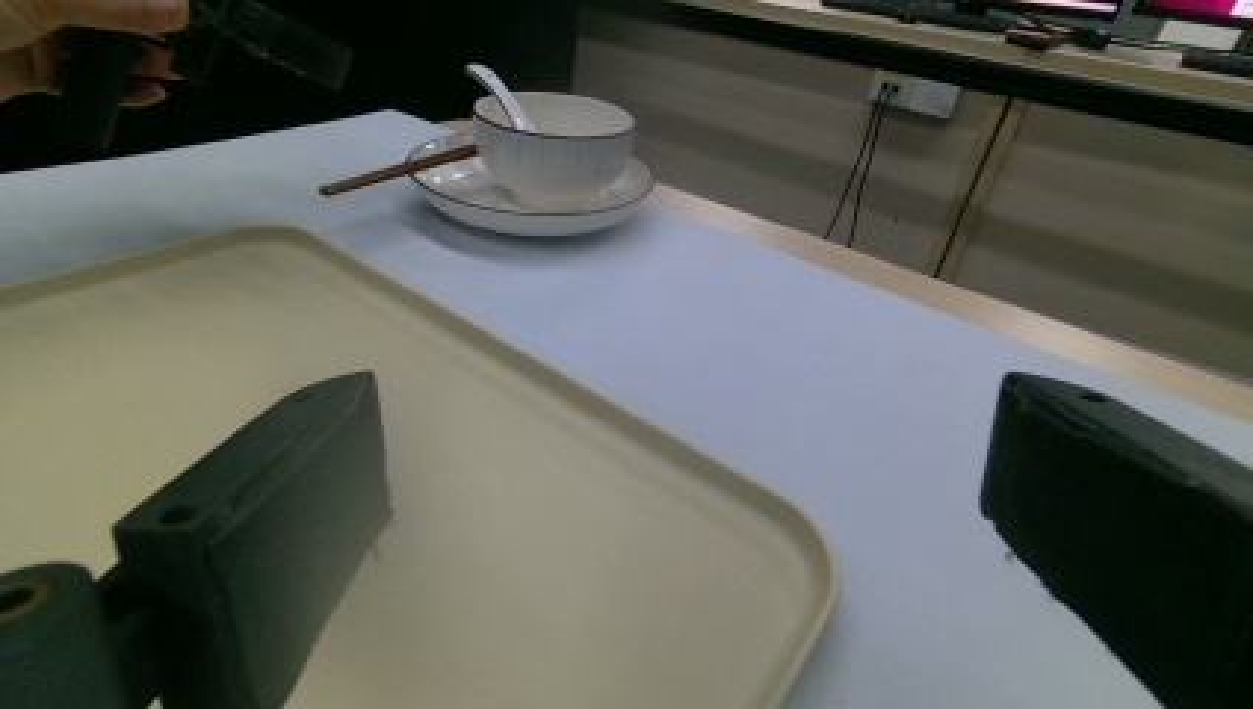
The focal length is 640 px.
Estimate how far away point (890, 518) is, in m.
0.261
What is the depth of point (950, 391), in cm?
34.0
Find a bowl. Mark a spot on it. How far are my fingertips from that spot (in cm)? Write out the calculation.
Where the fingertips would meet: at (676, 391), depth: about 11.2 cm
Bowl: at (560, 163), depth: about 41.8 cm
Ahead = object depth - fingertip depth = 41.8 - 11.2 = 30.6 cm
Right of the fingertips: about -5.1 cm
Down from the fingertips: about -13.0 cm
Distance = sqrt(ahead^2 + right^2 + down^2) = sqrt(30.6^2 + (-5.1)^2 + (-13.0)^2) = 33.6 cm
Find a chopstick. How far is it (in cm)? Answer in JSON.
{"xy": [347, 184], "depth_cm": 44.2}
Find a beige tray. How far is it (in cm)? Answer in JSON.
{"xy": [592, 574], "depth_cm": 22.2}
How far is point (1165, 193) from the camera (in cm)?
120.7
